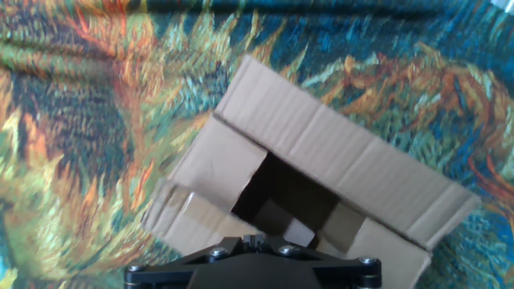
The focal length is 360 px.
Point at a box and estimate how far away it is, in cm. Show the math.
Position in the image: (271, 127)
Edges: (208, 119), (430, 254)
Size in the image = sqrt((430 - 208)^2 + (254 - 119)^2) = 260 px
Real size ≈ 20.3 cm
Depth = focal length * real size / size in the image = 360 * 20.3 / 260 = 28.1 cm
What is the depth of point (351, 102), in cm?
43.4
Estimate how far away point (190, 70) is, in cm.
44.2
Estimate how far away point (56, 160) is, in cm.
43.8
